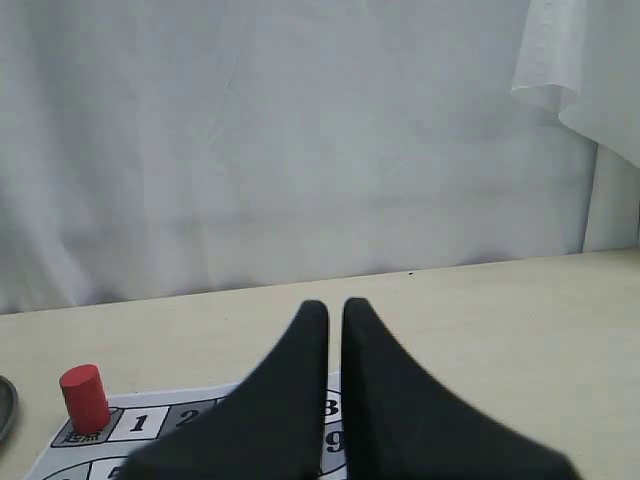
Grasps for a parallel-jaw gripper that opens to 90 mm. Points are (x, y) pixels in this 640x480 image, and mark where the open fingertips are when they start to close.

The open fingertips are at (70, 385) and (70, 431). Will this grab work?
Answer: Yes

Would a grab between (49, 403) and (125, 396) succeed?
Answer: Yes

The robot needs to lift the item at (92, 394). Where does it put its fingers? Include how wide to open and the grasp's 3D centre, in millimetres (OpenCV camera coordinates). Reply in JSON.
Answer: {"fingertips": [[54, 414], [116, 390]], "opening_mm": 56, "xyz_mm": [-223, 175, 477]}

